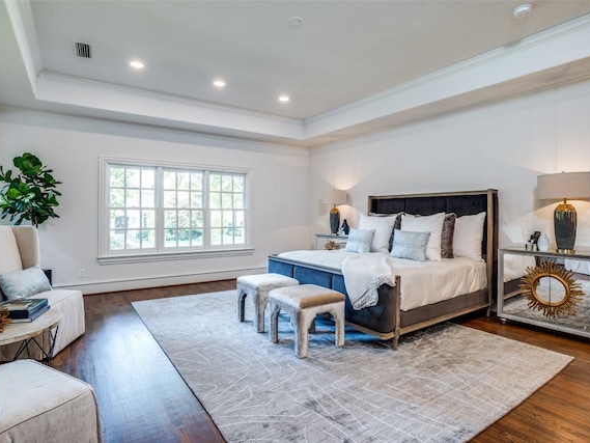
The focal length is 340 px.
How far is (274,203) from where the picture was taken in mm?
6790

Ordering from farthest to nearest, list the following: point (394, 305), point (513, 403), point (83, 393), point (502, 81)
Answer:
point (502, 81), point (394, 305), point (513, 403), point (83, 393)

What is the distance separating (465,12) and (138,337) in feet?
13.7

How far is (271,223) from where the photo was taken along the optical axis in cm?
676

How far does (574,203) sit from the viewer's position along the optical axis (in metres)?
3.57

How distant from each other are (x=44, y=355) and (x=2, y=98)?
334cm

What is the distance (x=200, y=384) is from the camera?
2364 mm

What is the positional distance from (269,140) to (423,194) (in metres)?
3.08

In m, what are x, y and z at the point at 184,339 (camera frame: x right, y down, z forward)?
(-1.05, 1.12, 3.20)

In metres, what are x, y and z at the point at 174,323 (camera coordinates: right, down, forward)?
(-1.32, 1.11, 3.69)

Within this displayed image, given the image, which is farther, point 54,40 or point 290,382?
point 54,40

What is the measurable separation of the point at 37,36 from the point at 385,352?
4.37m

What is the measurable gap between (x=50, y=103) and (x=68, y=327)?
9.73 ft

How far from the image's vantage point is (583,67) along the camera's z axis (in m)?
3.30

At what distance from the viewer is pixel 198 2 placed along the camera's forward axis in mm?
2783

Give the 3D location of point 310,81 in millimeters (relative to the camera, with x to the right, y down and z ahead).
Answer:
(200, -1821, 4427)

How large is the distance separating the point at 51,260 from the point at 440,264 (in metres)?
5.09

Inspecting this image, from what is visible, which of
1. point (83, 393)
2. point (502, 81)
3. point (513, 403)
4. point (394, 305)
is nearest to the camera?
point (83, 393)

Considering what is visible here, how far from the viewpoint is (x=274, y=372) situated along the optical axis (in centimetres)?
253

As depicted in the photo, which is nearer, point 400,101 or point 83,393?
point 83,393

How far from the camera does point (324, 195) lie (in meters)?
6.20

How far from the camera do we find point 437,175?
4827 millimetres
